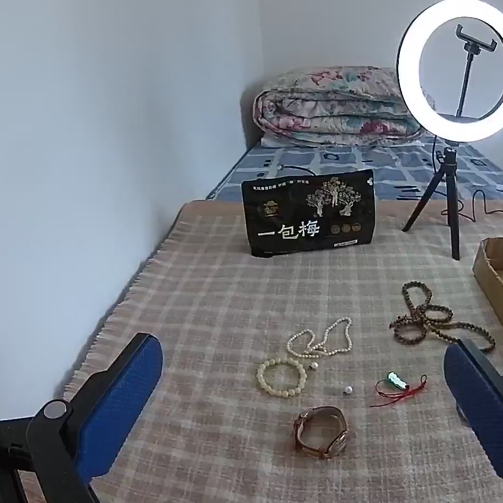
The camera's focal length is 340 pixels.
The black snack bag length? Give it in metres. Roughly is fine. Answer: Probably 0.24m.
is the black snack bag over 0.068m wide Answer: yes
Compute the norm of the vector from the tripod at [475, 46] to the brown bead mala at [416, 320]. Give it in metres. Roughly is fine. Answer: Looks like 0.45m.
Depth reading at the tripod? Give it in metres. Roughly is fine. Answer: I'd estimate 0.43m.
